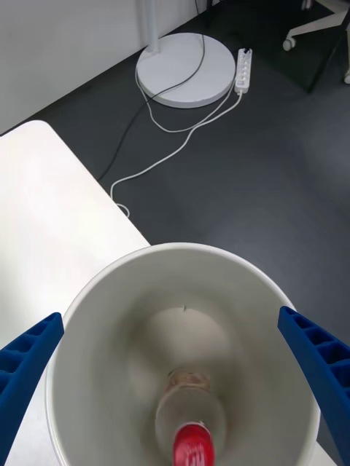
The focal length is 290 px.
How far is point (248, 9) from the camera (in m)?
1.940
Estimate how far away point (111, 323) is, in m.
0.328
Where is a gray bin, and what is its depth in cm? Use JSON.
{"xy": [109, 327], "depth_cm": 32.5}
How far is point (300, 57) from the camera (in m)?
1.720
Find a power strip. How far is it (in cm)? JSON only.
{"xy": [243, 68], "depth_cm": 162.5}
